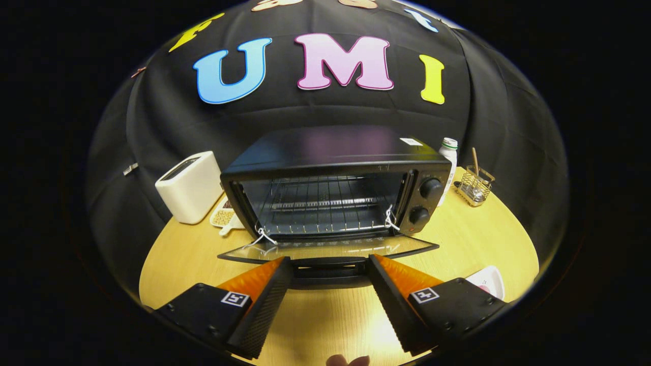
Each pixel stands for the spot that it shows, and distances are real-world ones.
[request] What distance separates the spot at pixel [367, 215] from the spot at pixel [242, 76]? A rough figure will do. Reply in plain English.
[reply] approx 644 mm
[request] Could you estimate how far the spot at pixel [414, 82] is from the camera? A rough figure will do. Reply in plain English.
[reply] Close to 483 mm.
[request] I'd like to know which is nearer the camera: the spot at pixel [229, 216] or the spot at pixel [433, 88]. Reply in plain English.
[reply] The spot at pixel [229, 216] is closest.
